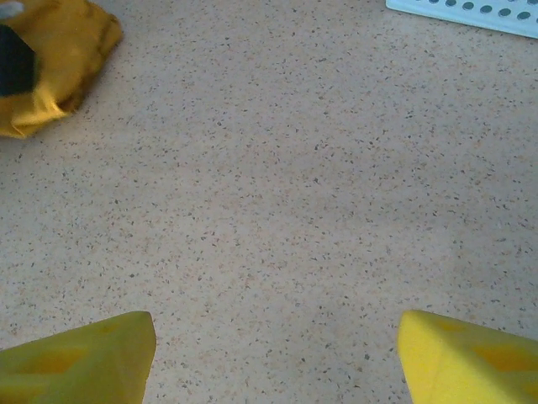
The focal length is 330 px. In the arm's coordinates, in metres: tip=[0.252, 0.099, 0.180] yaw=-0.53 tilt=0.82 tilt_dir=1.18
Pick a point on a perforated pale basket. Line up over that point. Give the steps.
Perforated pale basket: pixel (516, 16)
Spot straight below the gripper: (308, 326)
Error right in the image ≈ 0.191 m
Error up in the image ≈ 0.246 m
Image right, in the arm's axes = (cos(yaw), sin(yaw)) = (cos(-0.53), sin(-0.53)) = (0.863, -0.506)
Image up, in the arm's axes = (-sin(yaw), cos(yaw)) = (0.506, 0.863)
Move = error right × image right + error up × image up = 0.191 × (0.863, -0.506) + 0.246 × (0.506, 0.863) = (0.289, 0.116) m
Target = tip + move = (0.252, 0.099) + (0.289, 0.116) = (0.541, 0.215) m
Distance to move = √(0.289² + 0.116²) = 0.311 m
Already lined up (within 0.02 m)? 0.311 ≥ 0.02, so no
